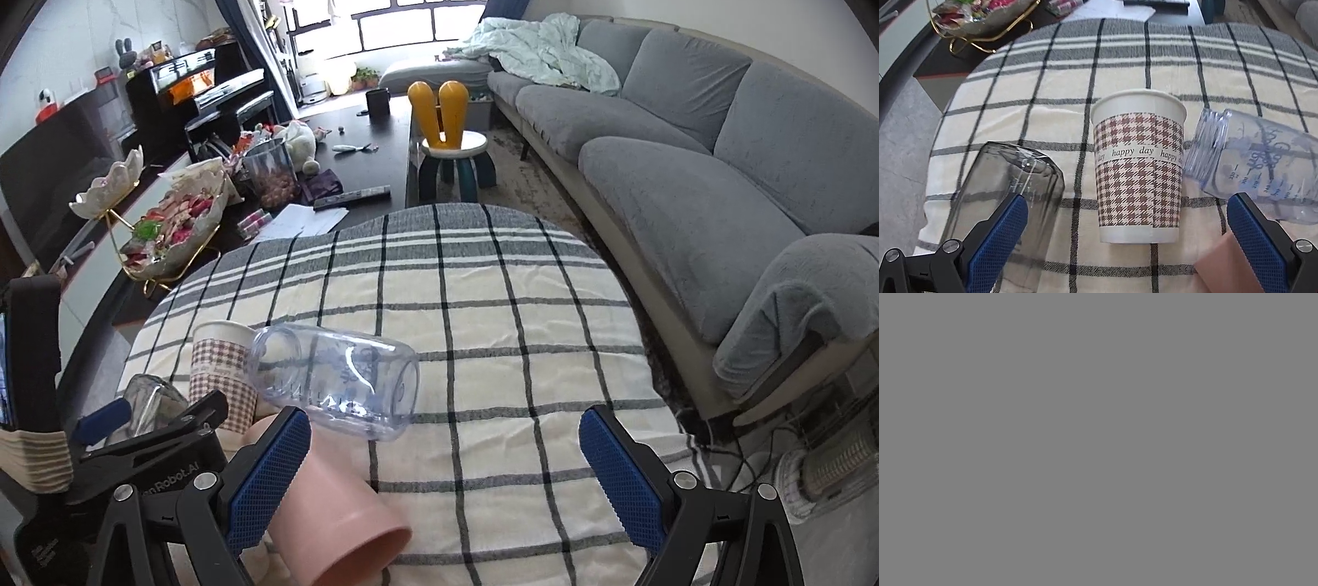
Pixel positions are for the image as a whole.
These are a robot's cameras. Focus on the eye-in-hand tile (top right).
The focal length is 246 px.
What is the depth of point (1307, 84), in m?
0.260
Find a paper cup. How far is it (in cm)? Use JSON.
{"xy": [1138, 166], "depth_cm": 14.1}
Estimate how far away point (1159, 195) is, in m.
0.136
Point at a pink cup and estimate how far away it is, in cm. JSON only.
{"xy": [1234, 286], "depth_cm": 10.7}
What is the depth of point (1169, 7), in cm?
52.3
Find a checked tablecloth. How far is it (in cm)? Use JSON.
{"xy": [1130, 54], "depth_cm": 28.3}
